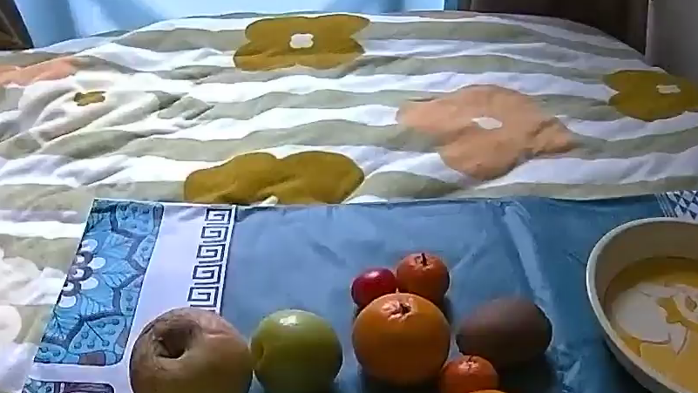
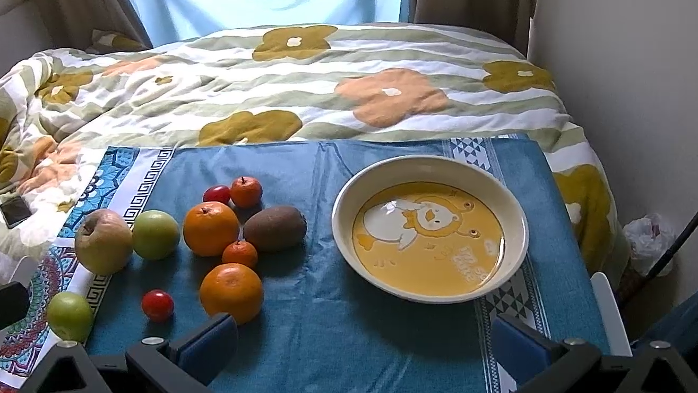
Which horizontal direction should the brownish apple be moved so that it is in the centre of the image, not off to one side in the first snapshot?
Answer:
right
